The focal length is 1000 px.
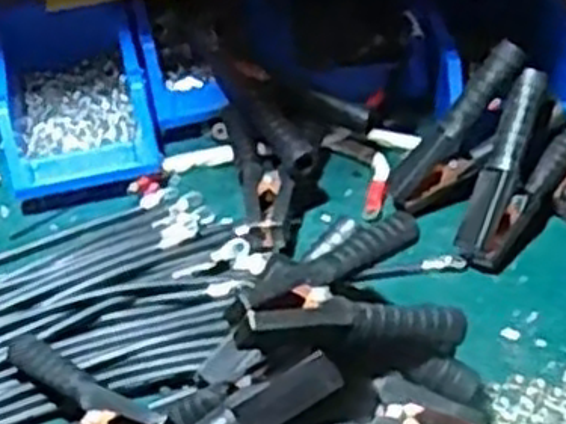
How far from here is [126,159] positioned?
2.506ft

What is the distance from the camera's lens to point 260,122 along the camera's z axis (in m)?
0.76

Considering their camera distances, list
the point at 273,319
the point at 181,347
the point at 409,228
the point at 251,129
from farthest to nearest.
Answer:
the point at 251,129
the point at 181,347
the point at 409,228
the point at 273,319

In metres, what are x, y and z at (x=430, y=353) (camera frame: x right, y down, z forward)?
(0.085, 0.081, 0.577)

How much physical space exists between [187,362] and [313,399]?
12.9cm

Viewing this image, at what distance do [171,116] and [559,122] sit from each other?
29.6 centimetres

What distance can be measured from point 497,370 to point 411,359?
3.93 inches

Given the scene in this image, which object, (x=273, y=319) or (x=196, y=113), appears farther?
(x=196, y=113)

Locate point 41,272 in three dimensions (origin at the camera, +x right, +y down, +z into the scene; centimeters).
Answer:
(-17.3, 4.3, 71.3)

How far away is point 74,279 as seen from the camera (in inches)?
27.70

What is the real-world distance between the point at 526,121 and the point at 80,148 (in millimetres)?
338

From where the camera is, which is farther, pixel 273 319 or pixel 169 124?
pixel 169 124

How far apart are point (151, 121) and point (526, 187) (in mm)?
285

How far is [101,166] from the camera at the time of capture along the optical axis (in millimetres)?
763

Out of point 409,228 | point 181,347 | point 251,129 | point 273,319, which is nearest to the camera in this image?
point 273,319

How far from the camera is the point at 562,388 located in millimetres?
628

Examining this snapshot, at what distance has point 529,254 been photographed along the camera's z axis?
2.325 feet

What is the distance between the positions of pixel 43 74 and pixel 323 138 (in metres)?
0.26

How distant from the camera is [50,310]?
26.98 inches

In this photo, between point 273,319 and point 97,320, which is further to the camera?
point 97,320

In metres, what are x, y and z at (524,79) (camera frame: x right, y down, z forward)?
(0.169, -0.093, 0.703)

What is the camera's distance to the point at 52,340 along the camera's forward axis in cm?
66.5

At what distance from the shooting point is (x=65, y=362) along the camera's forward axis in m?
0.62
